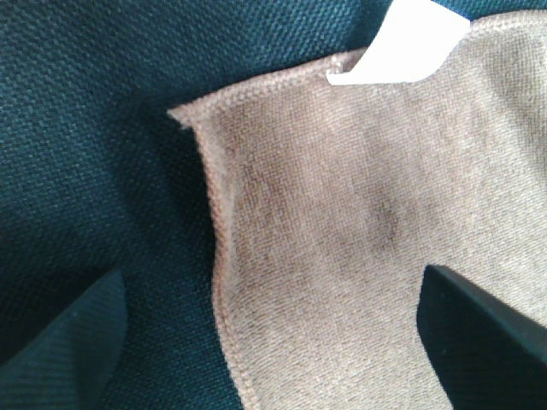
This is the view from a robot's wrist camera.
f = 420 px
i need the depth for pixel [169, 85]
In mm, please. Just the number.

117

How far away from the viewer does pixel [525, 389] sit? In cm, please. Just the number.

7.6

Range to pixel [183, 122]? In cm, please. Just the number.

11.9

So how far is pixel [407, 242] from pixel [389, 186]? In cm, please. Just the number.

2.1

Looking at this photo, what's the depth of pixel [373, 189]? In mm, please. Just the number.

139

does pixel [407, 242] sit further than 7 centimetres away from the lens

Yes.

